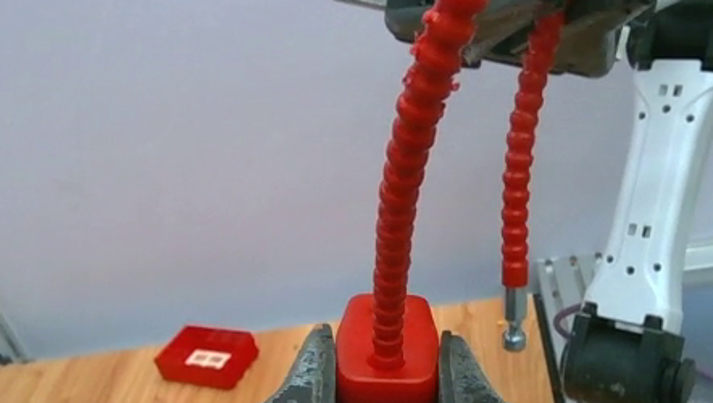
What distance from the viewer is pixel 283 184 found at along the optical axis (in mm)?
823

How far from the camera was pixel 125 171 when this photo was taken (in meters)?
0.835

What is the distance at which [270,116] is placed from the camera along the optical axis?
78.6 centimetres

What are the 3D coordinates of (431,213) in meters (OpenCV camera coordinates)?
(0.090, 0.015, 0.824)

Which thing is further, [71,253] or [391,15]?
[71,253]

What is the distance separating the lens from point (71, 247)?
0.891m

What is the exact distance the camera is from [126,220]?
865mm

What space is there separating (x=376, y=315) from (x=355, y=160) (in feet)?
2.272

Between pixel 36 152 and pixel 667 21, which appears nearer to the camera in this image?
pixel 667 21

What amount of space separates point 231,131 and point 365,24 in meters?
0.193

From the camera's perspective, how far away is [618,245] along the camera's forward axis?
49.5 cm

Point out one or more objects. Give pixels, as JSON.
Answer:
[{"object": "red ribbed cable", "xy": [425, 115]}]

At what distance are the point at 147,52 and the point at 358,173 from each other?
25.9 centimetres

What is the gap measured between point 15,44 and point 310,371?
0.769 metres

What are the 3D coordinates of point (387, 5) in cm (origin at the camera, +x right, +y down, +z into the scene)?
(0.8, -4.8, 17.6)

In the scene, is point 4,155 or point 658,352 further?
point 4,155

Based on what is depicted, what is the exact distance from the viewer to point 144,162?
0.827 m

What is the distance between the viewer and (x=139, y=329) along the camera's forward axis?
0.943 m
